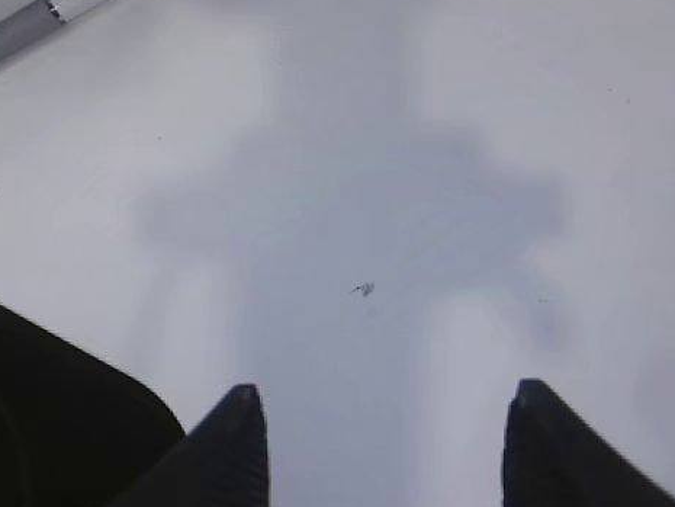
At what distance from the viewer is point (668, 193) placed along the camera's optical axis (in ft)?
0.904

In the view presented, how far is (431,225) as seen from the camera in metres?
0.279

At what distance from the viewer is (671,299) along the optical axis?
10.75 inches

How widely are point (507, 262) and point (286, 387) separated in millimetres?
99

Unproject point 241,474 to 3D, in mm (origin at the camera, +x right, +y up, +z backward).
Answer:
(-13, -31, -101)

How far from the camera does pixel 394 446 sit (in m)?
0.275

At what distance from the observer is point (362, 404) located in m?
0.277

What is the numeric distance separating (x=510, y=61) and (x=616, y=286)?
9.9 centimetres

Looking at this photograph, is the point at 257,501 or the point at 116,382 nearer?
the point at 257,501

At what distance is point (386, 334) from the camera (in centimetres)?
27.8

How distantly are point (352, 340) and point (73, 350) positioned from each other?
0.351 ft

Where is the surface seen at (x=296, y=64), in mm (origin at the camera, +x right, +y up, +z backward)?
(-16, 75, -285)

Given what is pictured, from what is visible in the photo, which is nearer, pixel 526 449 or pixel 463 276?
pixel 526 449

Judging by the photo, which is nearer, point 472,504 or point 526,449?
point 526,449

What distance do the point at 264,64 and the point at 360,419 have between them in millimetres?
144

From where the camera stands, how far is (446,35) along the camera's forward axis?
28.3cm

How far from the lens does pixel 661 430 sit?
27.1cm

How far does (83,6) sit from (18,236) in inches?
3.60

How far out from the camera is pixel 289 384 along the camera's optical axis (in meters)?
0.278

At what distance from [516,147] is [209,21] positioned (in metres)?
0.131

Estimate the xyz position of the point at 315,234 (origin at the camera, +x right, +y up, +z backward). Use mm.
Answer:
(-8, 7, -281)
